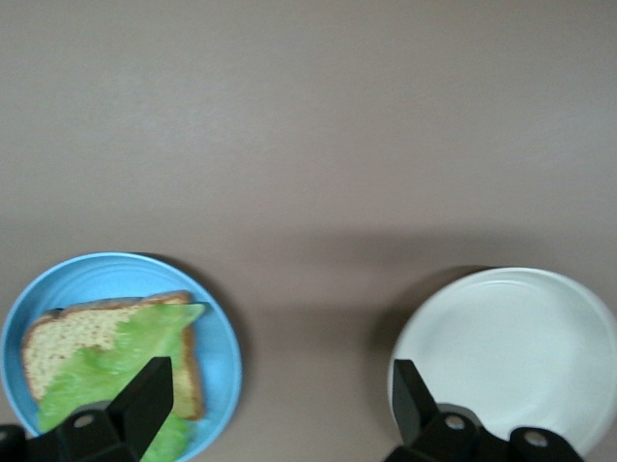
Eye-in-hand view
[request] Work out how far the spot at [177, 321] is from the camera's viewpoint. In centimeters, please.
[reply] Approx. 31.1 centimeters
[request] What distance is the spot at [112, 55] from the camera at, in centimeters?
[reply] Approx. 30.6 centimeters
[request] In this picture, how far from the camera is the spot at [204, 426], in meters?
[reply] Approx. 0.330 meters
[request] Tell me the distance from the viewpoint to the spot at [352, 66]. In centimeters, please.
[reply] Approx. 30.7 centimeters
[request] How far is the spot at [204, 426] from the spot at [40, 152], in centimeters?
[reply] Approx. 27.5 centimeters
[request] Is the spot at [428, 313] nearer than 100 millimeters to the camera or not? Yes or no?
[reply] No
